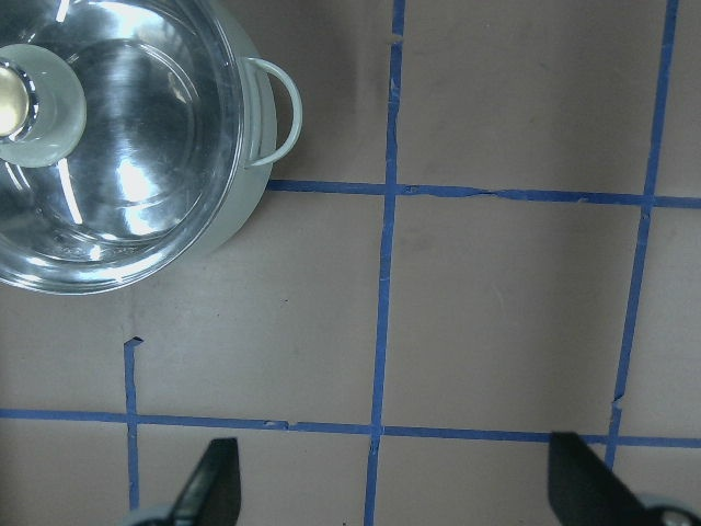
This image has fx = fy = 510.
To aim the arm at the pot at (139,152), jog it 7.1 inches to the left and 4.6 inches up.
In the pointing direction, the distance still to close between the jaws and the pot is 9.9 inches.
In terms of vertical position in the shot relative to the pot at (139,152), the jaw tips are further down.
